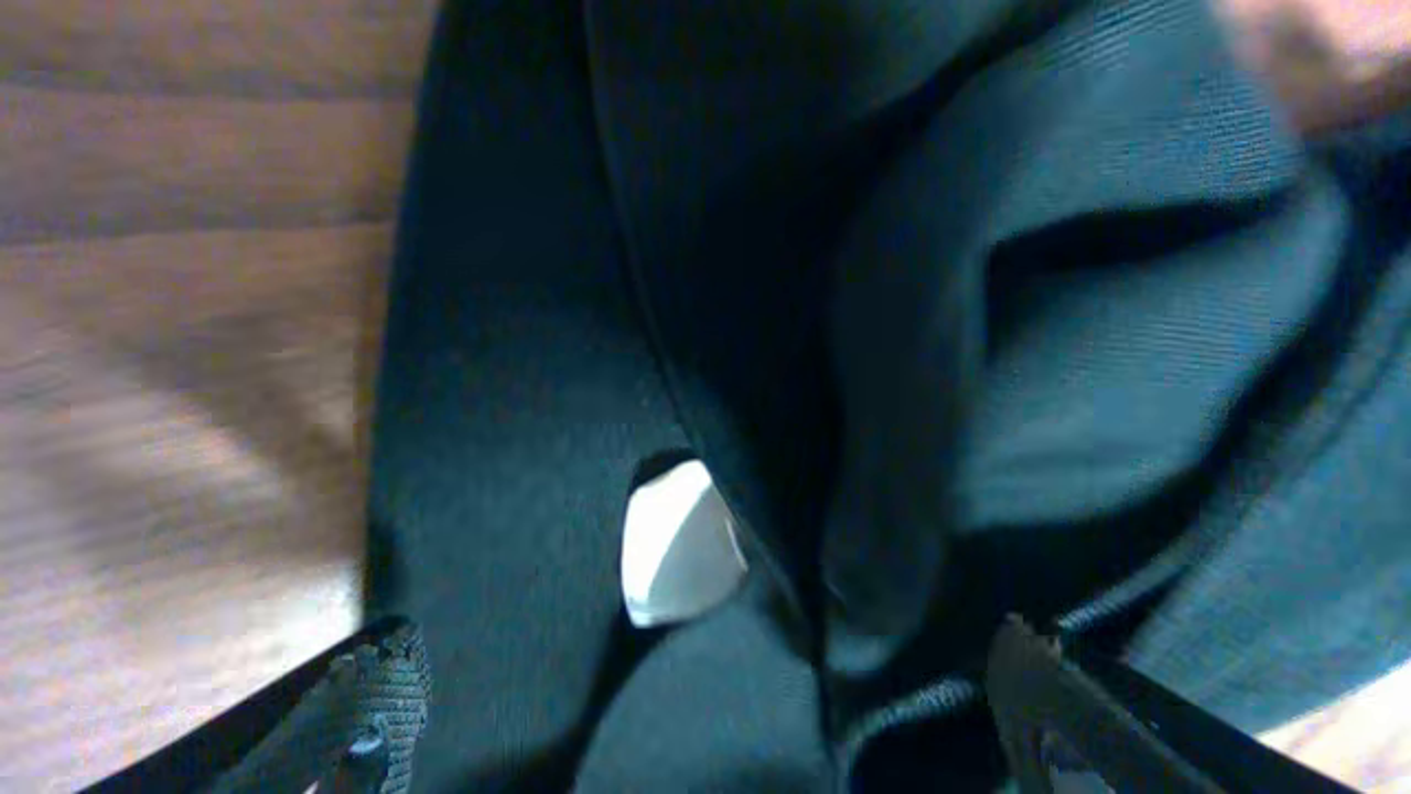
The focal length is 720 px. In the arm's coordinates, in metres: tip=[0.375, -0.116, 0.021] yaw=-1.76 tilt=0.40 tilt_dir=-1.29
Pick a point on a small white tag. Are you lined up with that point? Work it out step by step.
Small white tag: at (680, 543)
Going straight down, the gripper lands at: (655, 567)
Gap right in the image ≈ 0.003 m
Gap up in the image ≈ 0.004 m
Image right, in the arm's axes = (cos(yaw), sin(yaw)) = (cos(-1.76), sin(-1.76)) = (-0.188, -0.982)
Image up, in the arm's axes = (-sin(yaw), cos(yaw)) = (0.982, -0.188)
Move = gap right · image right + gap up · image up = 0.003 · (-0.188, -0.982) + 0.004 · (0.982, -0.188) = (0.003, -0.004) m
Target = tip + move = (0.375, -0.116) + (0.003, -0.004) = (0.378, -0.120) m
Length of the move = √(0.003² + (-0.004)²) = 0.005 m
Lined up (within 0.02 m)? 0.005 < 0.02, so yes
